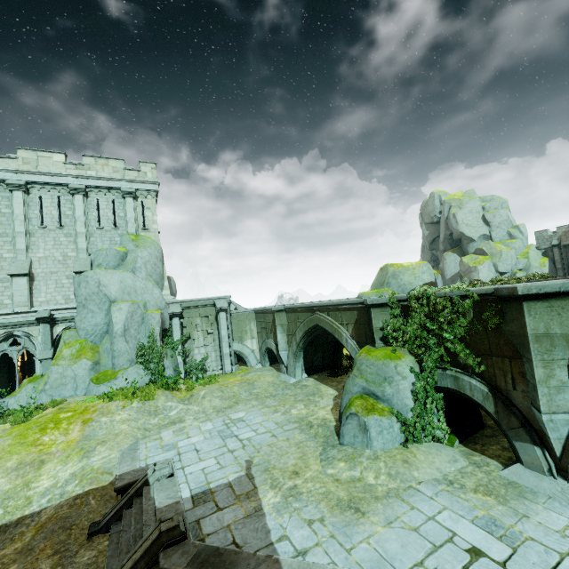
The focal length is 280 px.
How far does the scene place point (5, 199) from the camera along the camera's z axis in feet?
59.4

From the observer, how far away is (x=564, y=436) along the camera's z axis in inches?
264

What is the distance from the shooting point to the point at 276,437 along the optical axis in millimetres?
11188

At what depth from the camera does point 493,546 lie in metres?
5.62

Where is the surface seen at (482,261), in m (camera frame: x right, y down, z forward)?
(24.68, -2.83, 35.50)

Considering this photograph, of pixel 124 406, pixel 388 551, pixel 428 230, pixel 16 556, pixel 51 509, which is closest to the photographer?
pixel 388 551

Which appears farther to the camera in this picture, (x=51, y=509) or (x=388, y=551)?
(x=51, y=509)

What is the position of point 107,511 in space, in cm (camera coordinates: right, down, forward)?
(-564, 722, 904)

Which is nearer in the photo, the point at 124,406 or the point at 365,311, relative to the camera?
the point at 365,311

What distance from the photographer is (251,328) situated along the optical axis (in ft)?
79.3

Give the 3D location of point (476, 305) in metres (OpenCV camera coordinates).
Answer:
(5.61, 0.61, 8.33)

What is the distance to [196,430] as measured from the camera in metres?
12.7

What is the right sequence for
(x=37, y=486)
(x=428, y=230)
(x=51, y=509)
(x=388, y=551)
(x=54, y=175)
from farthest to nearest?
(x=428, y=230) → (x=54, y=175) → (x=37, y=486) → (x=51, y=509) → (x=388, y=551)

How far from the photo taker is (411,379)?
9.60 metres

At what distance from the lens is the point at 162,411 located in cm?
1498

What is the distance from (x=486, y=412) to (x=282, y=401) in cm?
957

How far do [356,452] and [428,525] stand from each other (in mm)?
2945

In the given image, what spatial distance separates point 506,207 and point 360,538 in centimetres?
4703

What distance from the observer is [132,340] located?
1780 centimetres

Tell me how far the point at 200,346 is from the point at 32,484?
12233 mm

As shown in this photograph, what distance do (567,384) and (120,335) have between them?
1966 centimetres

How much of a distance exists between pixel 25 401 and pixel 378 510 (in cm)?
2013

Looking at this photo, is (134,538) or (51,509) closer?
(134,538)
